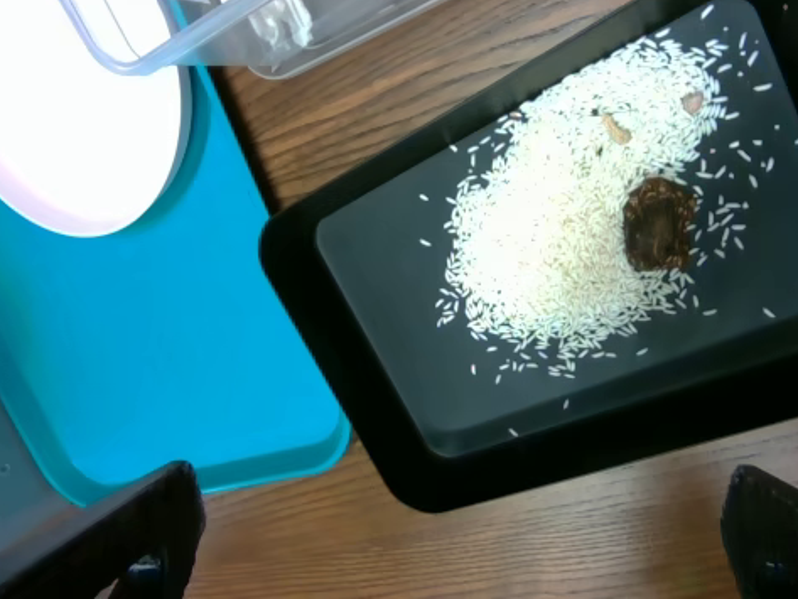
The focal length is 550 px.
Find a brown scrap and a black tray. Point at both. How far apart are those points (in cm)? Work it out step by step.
Brown scrap: pixel (660, 208), depth ≈ 25.6 cm
Black tray: pixel (739, 370), depth ≈ 27.3 cm
Gap in the image plane ≈ 9.1 cm
Depth gap = 27.3 − 25.6 = 1.7 cm
Straight-line distance = √(gap in the image plane² + depth gap²) = √(9.1² + 1.7²) = 9.3 cm
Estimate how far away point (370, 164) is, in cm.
28.9
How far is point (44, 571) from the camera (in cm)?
6.1
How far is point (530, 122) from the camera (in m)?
0.27
